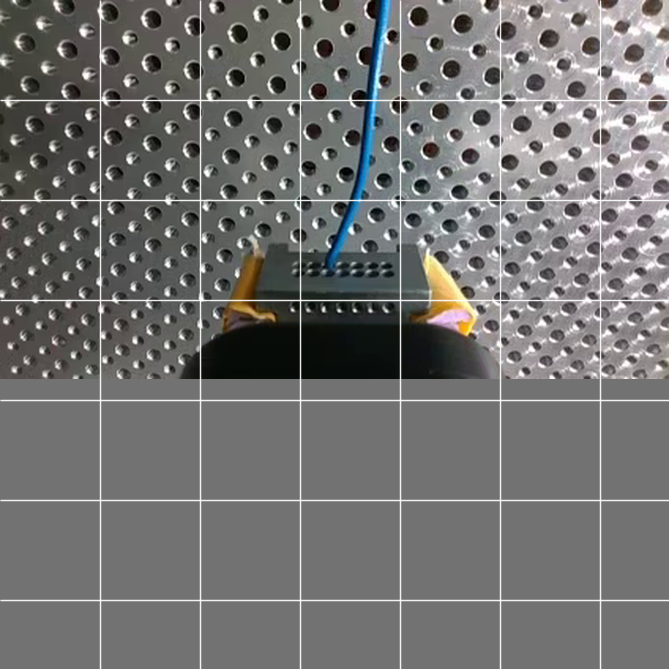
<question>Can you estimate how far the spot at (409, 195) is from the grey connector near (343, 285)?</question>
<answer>The distance is about 144 millimetres.</answer>
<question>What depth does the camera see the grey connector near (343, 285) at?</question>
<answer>That's 113 millimetres.</answer>
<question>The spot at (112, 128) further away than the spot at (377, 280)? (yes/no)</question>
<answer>yes</answer>
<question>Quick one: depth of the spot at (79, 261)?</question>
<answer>I'd say 277 millimetres.</answer>
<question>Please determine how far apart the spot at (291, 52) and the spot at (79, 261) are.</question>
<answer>Straight line: 173 millimetres.</answer>
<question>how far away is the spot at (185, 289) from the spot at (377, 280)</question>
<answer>Estimated: 196 millimetres.</answer>
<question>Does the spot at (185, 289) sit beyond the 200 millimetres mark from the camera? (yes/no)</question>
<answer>yes</answer>
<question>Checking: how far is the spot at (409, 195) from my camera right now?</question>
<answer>It's roughly 251 millimetres from the lens.</answer>
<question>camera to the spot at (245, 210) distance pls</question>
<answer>The spot at (245, 210) sits about 261 millimetres away.</answer>
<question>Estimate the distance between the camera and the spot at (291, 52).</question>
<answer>Roughly 223 millimetres from the viewpoint.</answer>
